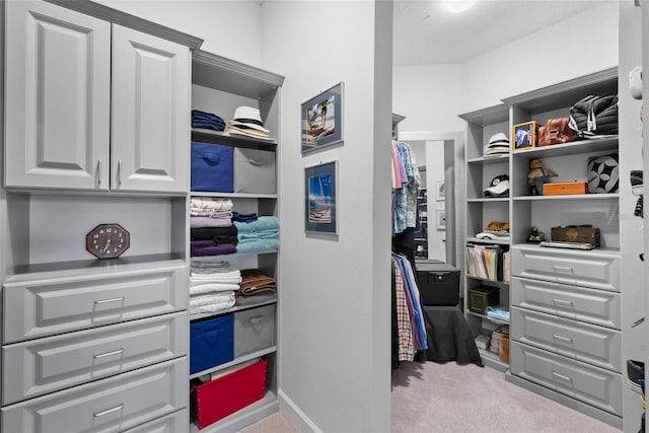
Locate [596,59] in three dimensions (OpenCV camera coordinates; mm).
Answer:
(2078, -1200, 2318)

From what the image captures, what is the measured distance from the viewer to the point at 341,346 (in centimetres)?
156

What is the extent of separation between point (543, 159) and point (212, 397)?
3.09m

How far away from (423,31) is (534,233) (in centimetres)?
199

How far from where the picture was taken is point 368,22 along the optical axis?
1369mm

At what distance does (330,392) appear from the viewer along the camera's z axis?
1.62 metres

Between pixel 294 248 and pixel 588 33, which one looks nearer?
pixel 294 248

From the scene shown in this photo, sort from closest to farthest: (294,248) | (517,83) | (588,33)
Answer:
(294,248), (588,33), (517,83)

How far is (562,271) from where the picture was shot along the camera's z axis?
6.98 feet

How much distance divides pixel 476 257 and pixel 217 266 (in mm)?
2223

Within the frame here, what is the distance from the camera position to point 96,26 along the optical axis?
135cm

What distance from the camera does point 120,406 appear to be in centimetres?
141

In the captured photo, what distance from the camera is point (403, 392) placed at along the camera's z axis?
2.22 m

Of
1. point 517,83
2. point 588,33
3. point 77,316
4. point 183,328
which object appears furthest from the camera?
point 517,83

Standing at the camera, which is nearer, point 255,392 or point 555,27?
point 255,392

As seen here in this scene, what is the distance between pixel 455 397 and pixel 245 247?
5.97 feet

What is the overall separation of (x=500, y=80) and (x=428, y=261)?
1.87 m

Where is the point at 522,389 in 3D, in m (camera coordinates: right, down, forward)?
(1.49, 1.31, 2.29)

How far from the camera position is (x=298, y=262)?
1882 mm

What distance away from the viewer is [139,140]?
4.83 ft

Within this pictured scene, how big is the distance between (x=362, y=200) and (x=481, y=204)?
6.95 ft

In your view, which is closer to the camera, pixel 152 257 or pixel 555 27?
pixel 152 257

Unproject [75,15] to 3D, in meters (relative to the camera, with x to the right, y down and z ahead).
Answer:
(-1.07, -0.86, 1.31)
